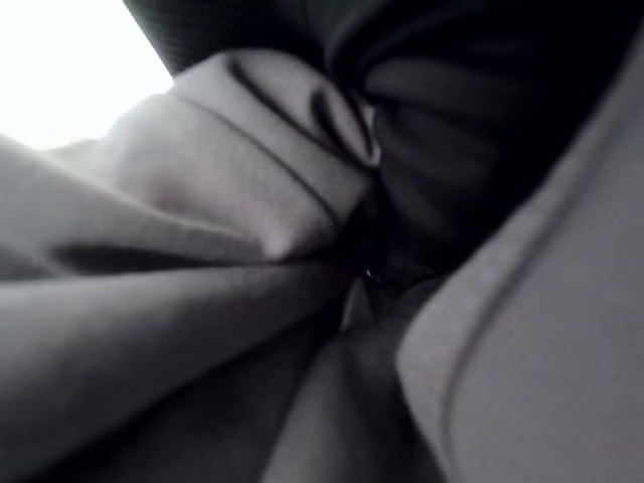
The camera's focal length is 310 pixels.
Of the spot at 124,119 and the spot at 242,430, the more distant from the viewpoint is the spot at 124,119.
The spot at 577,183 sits 40 mm from the camera.
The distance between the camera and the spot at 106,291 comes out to 42 mm.
